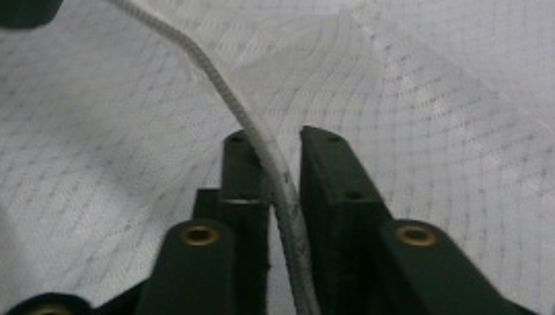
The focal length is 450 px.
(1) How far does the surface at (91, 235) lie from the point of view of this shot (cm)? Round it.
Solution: 13 centimetres
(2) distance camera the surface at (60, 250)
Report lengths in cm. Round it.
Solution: 13 centimetres
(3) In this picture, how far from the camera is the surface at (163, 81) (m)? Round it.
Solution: 0.15 metres
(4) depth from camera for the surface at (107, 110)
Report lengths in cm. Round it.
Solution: 15 centimetres
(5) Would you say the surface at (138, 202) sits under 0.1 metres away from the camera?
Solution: no
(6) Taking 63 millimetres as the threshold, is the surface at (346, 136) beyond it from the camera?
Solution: yes
